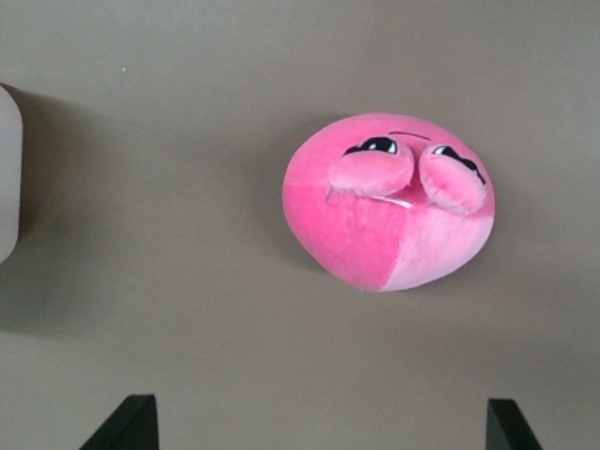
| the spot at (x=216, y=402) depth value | 25.1 inches. |
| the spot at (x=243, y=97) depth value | 22.0 inches. |
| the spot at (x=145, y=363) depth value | 25.1 inches. |
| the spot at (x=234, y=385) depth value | 24.8 inches. |
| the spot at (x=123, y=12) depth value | 21.9 inches. |
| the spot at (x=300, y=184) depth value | 18.2 inches. |
